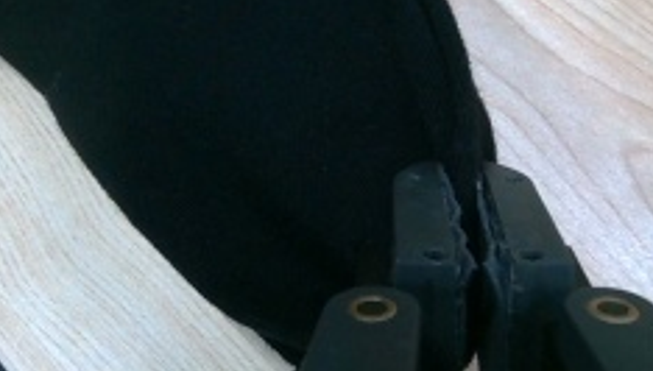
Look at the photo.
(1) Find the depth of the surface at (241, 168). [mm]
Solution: 123mm
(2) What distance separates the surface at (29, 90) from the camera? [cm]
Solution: 16cm
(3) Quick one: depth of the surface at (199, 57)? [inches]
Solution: 5in
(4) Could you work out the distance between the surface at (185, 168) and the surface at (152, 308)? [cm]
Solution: 4cm
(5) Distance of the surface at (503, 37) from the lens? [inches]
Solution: 5in
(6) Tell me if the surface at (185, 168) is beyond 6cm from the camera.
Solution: Yes
